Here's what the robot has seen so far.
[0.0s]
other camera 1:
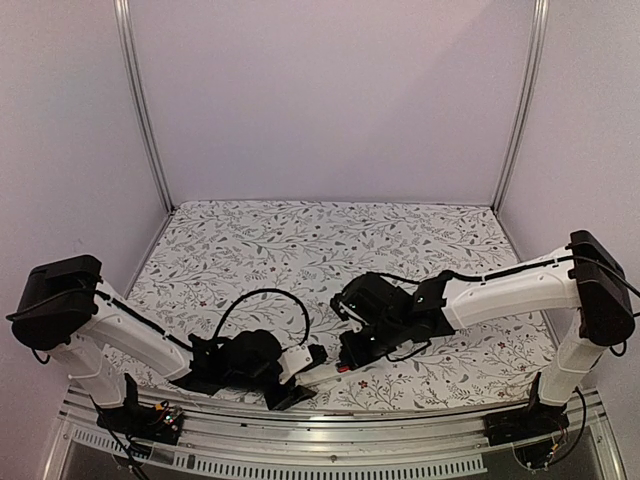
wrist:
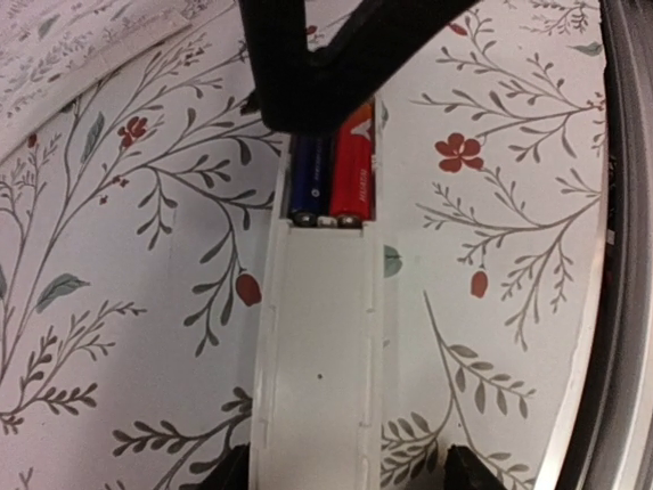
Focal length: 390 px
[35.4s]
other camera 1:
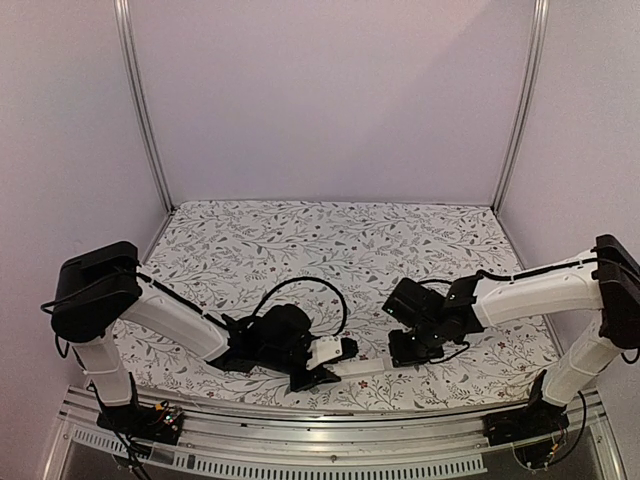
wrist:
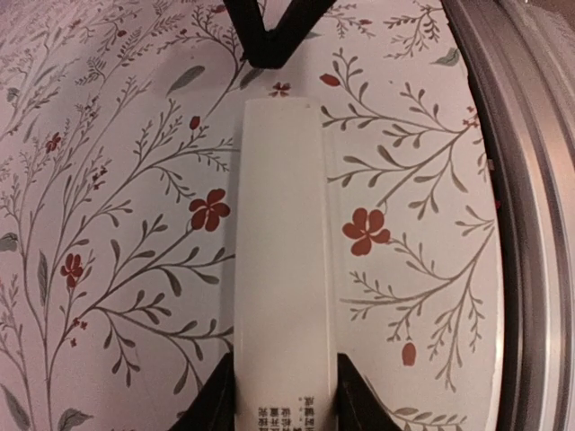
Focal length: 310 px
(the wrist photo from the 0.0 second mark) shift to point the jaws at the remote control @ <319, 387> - left by 0.7 centimeters, then up by 2.9 centimeters
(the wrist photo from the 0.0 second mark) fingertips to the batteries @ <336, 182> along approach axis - 3.8 centimeters
